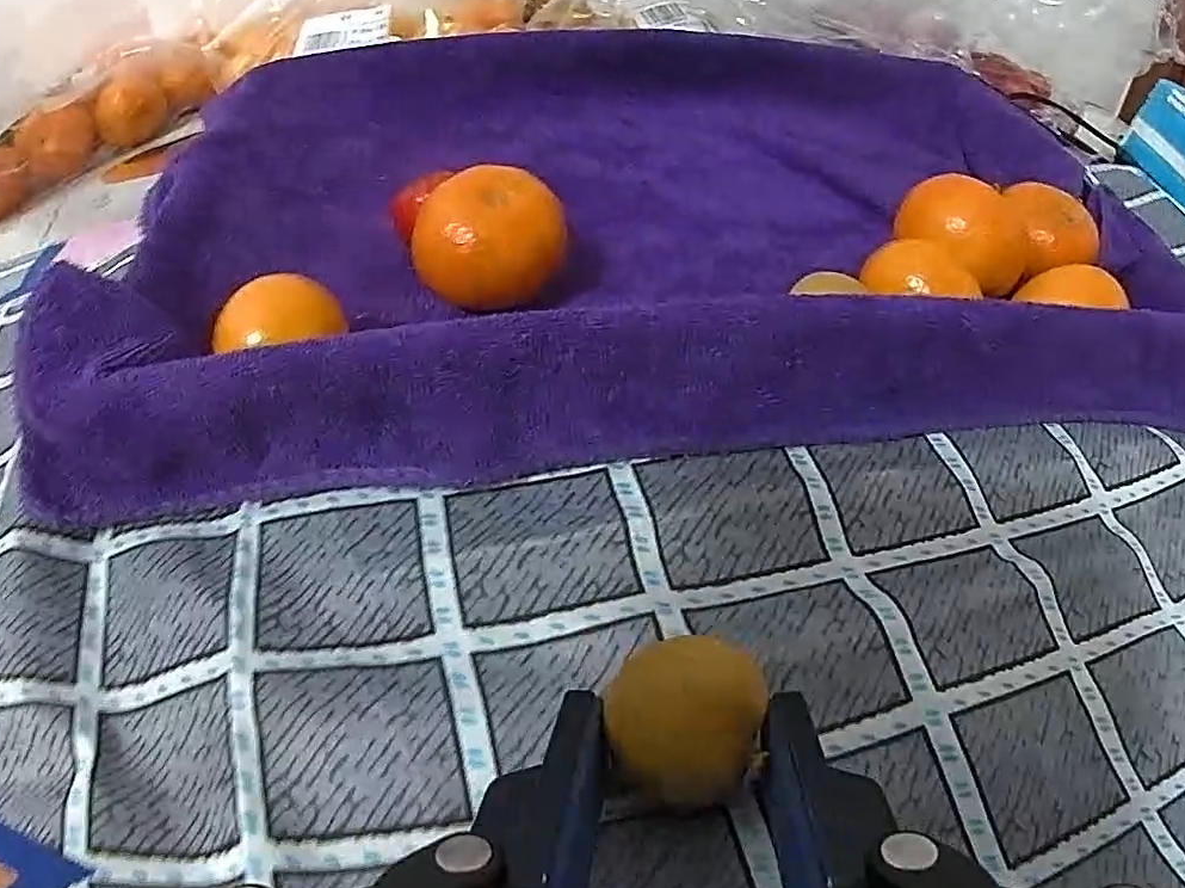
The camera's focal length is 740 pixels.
(1) How wide do my fingers need to spread to hold the dull yellow-orange fruit at pixel (685, 735)?
Solution: I'd put it at 0.025 m.
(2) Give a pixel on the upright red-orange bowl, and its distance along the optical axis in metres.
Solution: I can't see the upright red-orange bowl here.
(3) Point to a purple plush towel tray.
Solution: (646, 402)
